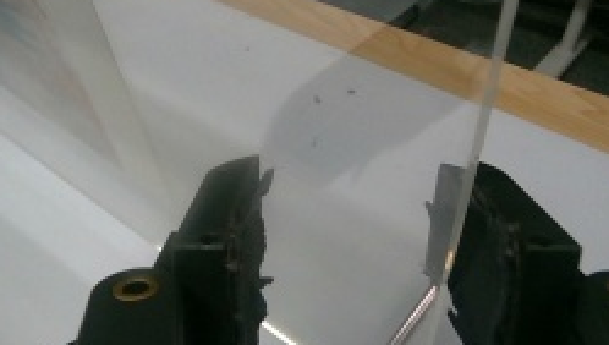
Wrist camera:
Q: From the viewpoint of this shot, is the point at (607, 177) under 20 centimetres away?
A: Nope
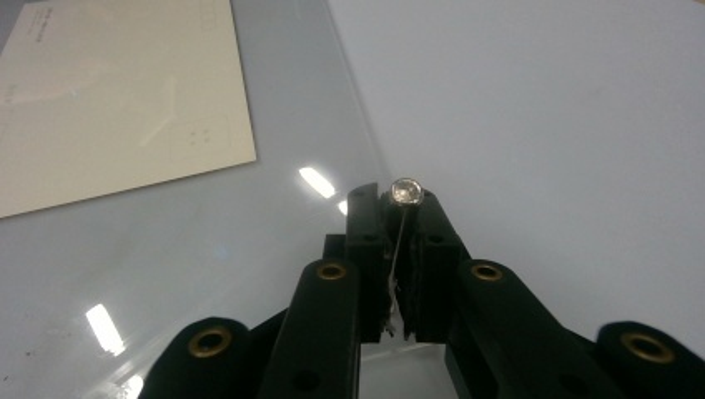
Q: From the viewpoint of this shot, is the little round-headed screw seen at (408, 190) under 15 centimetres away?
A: Yep
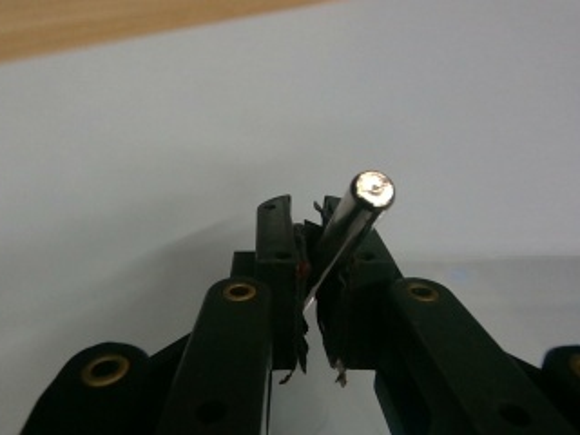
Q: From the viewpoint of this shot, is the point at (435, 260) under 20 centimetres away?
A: Yep
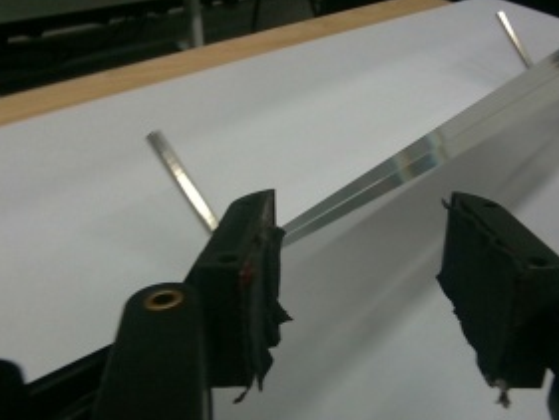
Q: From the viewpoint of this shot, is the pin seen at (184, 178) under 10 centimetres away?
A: Nope
